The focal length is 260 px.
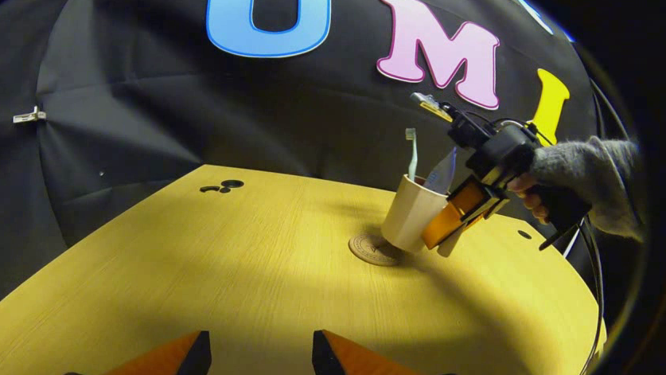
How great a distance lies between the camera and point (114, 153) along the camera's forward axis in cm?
47.5

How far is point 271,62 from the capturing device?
0.509m

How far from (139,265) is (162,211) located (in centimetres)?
16.6

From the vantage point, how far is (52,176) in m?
0.346

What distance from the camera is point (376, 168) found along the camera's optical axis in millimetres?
657

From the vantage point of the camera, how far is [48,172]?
33.5 centimetres

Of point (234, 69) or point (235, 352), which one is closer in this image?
point (235, 352)

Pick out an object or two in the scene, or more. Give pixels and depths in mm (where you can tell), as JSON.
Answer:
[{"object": "bare yellow desktop", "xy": [201, 281], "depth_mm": 239}, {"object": "grey sleeve", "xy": [591, 170]}, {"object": "pale green toothbrush", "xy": [414, 162]}, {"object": "cup", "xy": [410, 212], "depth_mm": 337}, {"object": "round cork coaster", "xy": [370, 249], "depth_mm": 384}]

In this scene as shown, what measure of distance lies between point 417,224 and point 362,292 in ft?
0.421

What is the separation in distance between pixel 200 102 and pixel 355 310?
1.967ft

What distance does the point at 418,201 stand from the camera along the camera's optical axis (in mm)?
330

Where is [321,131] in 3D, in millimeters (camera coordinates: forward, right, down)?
(608, -24, -153)

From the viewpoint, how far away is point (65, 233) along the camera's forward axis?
0.382 m

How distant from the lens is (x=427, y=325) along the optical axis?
0.796 feet

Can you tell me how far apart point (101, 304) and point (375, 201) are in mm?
570

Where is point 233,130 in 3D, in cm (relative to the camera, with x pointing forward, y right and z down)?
(59.4, -24.0, -17.1)

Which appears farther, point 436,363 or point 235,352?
point 436,363

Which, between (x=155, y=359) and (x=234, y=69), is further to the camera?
(x=234, y=69)
